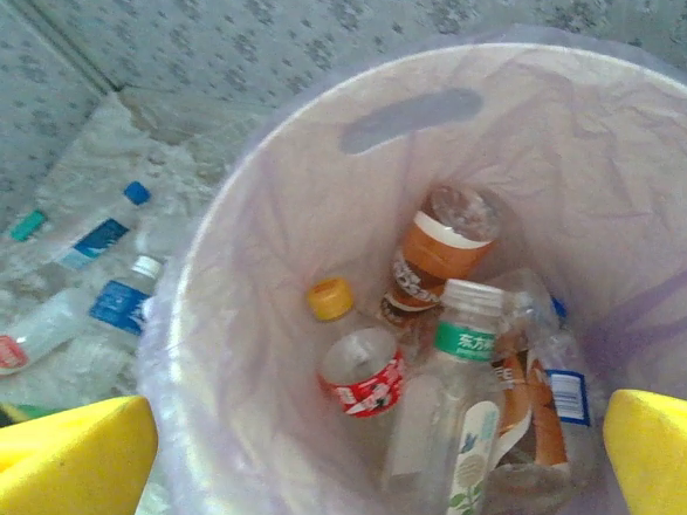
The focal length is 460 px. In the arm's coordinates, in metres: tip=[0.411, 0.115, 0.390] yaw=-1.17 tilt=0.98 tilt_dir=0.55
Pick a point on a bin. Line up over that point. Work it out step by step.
Bin: pixel (234, 314)
Going straight down, the gripper lands at: (459, 474)
Error right in the image ~ -0.094 m
Error up in the image ~ 0.067 m
Image right, in the arm's axes = (cos(yaw), sin(yaw)) = (cos(-1.17), sin(-1.17)) = (0.390, -0.921)
Image up, in the arm's axes = (-sin(yaw), cos(yaw)) = (0.921, 0.390)
Move = error right * image right + error up * image up = -0.094 * (0.390, -0.921) + 0.067 * (0.921, 0.390) = (0.025, 0.113) m
Target = tip + move = (0.411, 0.115) + (0.025, 0.113) = (0.436, 0.228) m
Length of the move = sqrt(0.025**2 + 0.113**2) = 0.116 m
Lined up to begin with (within 0.02 m)? 0.116 >= 0.02, so no
